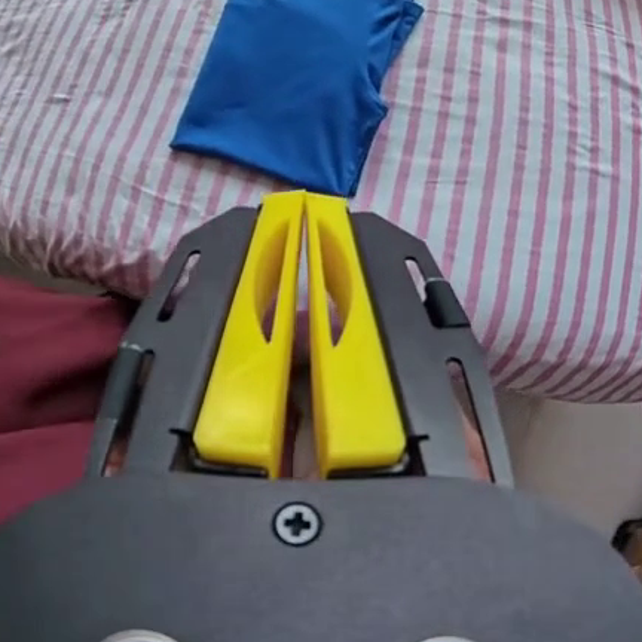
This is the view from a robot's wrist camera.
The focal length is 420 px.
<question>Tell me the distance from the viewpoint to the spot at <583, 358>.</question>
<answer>55.0 centimeters</answer>
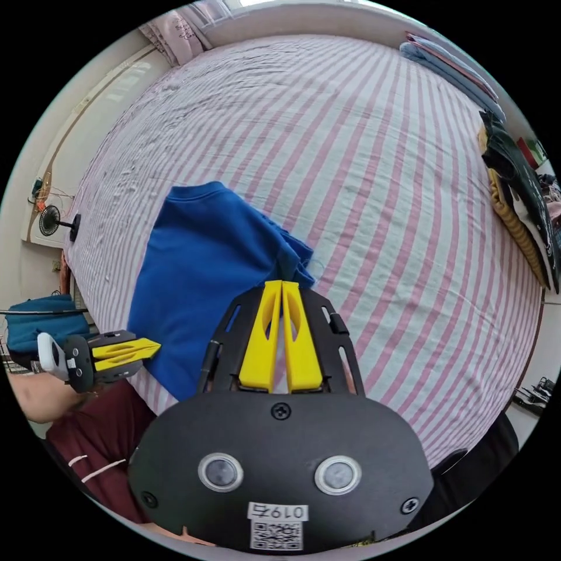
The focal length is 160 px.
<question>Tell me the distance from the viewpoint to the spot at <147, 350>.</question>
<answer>24.2 centimeters</answer>
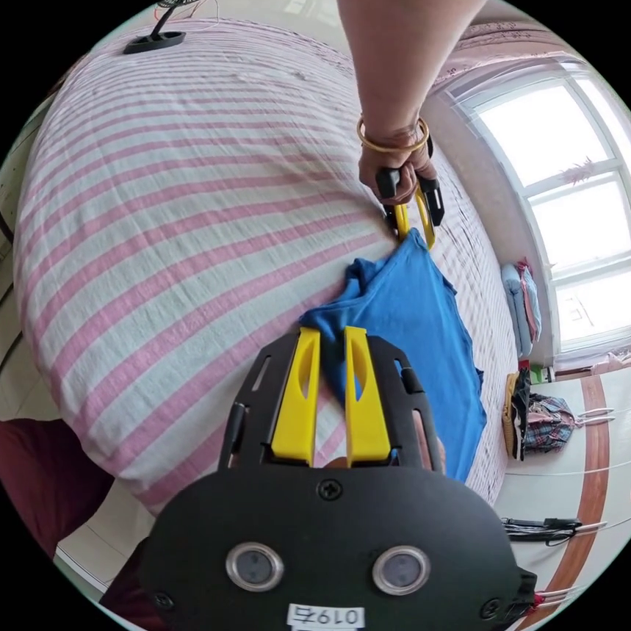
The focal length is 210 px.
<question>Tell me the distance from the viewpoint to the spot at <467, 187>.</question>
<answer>131.0 centimeters</answer>
